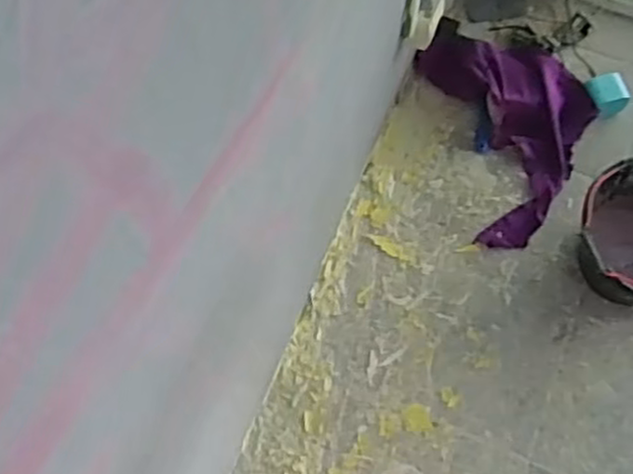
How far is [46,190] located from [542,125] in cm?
131.7

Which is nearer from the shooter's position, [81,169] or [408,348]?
[81,169]

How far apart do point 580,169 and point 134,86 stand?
4.430ft

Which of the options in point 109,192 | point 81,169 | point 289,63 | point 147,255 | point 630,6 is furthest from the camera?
point 630,6

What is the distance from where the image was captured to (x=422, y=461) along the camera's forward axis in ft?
4.60

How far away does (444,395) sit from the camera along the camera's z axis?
1443 millimetres

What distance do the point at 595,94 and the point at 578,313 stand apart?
0.45 meters

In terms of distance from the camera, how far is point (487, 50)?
1619 mm

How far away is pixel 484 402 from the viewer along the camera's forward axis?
1443mm

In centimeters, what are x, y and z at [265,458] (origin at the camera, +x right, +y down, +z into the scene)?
(-9.6, 41.8, 140.9)

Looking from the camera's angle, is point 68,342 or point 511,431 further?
point 511,431

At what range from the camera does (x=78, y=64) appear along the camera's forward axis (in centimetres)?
39.0

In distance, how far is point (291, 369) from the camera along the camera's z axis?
4.783 ft

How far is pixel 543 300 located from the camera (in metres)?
1.49

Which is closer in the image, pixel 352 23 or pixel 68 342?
pixel 68 342

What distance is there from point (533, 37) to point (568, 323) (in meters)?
0.62

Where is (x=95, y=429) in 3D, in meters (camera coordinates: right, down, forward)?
(-0.185, 0.162, 0.624)

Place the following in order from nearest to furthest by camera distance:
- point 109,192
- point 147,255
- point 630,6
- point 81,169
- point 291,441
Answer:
point 81,169 < point 109,192 < point 147,255 < point 291,441 < point 630,6

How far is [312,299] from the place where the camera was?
1491 mm

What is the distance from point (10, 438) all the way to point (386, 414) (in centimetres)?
103.8

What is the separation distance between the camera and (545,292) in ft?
4.92

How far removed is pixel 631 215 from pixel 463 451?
55.7 cm

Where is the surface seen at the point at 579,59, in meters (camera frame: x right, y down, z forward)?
(0.563, -0.382, 1.595)
